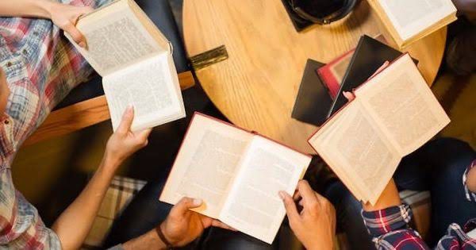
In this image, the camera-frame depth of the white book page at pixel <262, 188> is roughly 1.37 meters.
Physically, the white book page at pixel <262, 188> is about 0.20 meters in length.
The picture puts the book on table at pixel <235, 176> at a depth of 1.37 meters.
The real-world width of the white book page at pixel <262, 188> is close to 0.12 meters.
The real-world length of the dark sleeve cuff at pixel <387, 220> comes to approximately 0.10 meters.
